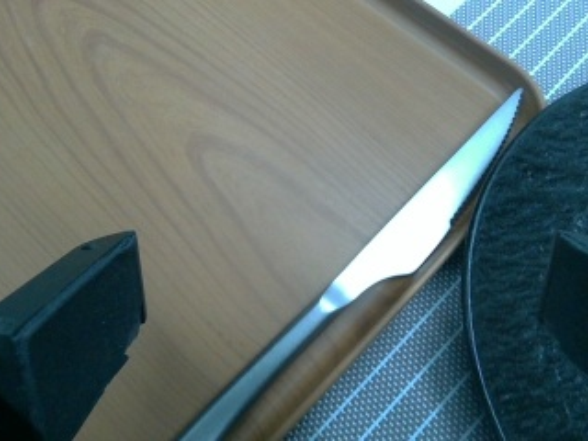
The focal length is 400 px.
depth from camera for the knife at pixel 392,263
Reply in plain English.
Close to 6.3 inches.
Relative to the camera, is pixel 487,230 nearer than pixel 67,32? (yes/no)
yes
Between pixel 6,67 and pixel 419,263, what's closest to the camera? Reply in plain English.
Pixel 419,263 sits closer.
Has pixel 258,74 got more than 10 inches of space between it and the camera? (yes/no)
no
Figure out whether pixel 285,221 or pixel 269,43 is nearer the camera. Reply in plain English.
Pixel 285,221, I think.
